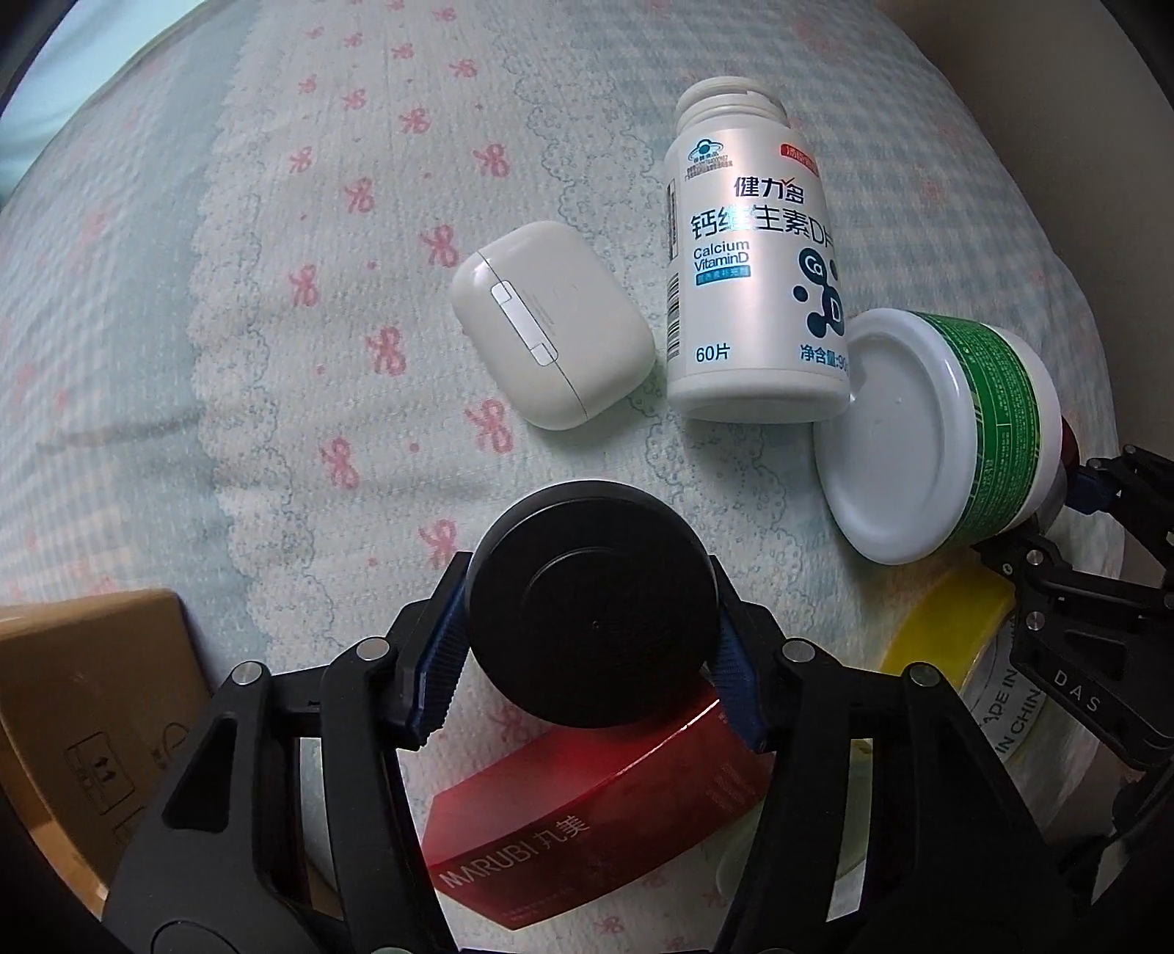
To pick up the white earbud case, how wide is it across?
Roughly 3.9 centimeters.

